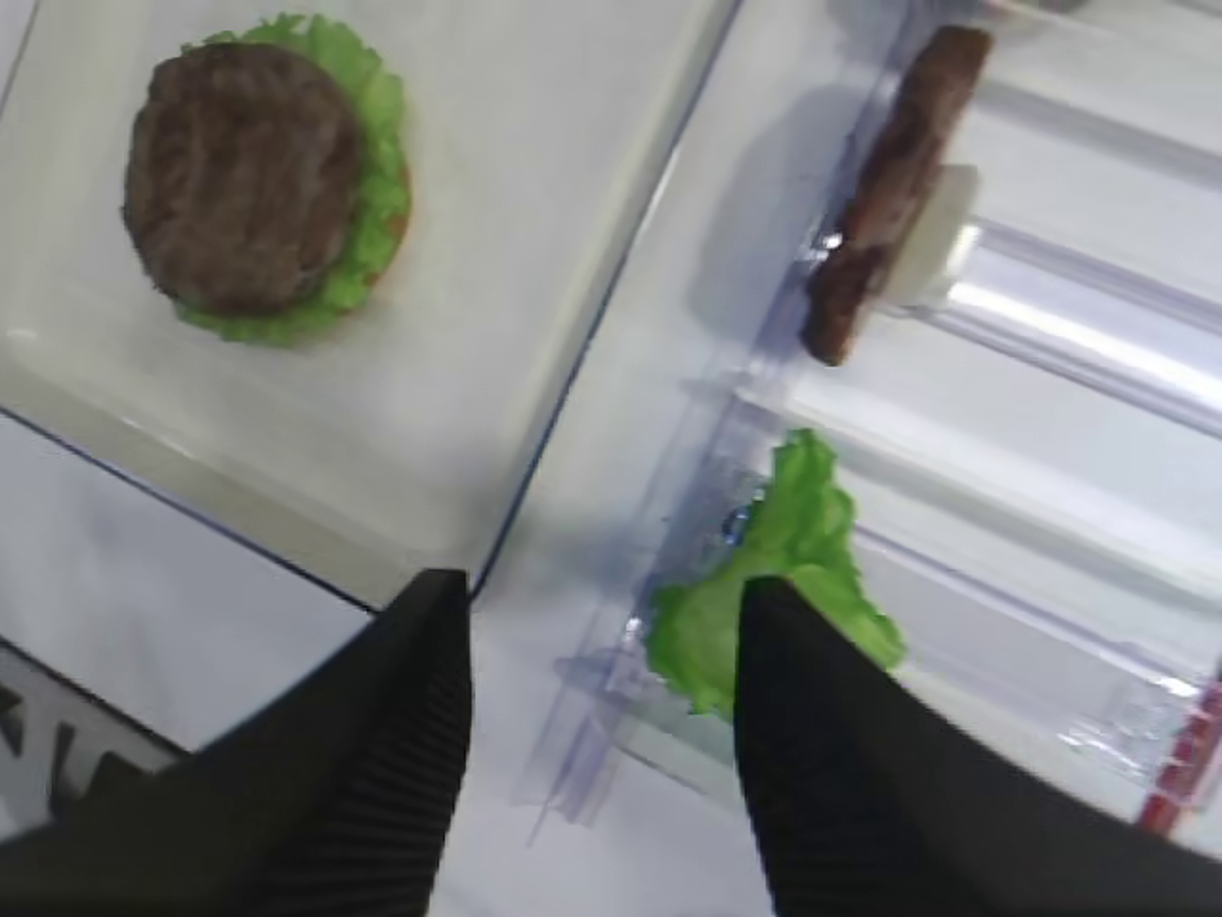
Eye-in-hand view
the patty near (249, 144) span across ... 8.2 cm
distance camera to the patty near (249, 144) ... 31.3 cm
